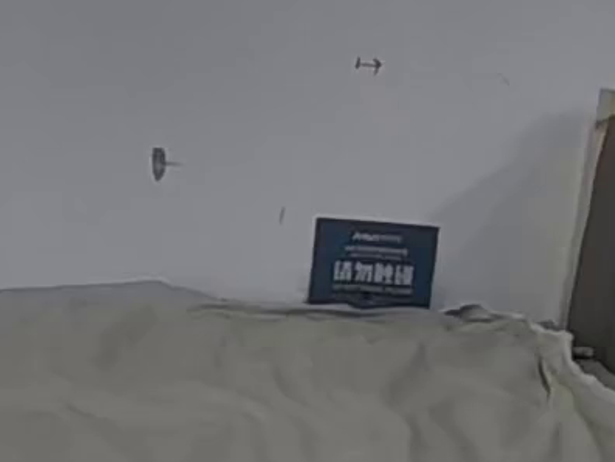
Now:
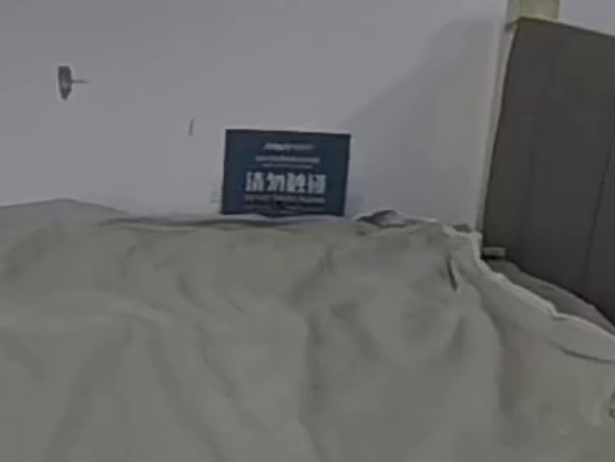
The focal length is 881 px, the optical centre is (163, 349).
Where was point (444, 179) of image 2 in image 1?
[531, 276]
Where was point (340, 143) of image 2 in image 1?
[429, 236]
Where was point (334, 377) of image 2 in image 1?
out of view
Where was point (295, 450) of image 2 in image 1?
out of view
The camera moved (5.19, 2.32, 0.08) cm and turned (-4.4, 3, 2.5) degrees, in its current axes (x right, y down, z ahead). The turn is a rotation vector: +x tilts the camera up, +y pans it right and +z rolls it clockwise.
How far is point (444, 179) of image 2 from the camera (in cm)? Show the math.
Match in image 1: (531, 276)
Lens distortion: too large to triangulate
Estimated depth: about 123.5 cm
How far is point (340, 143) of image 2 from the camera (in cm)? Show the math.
Match in image 1: (429, 236)
Lens distortion: too large to triangulate
Estimated depth: about 120.8 cm
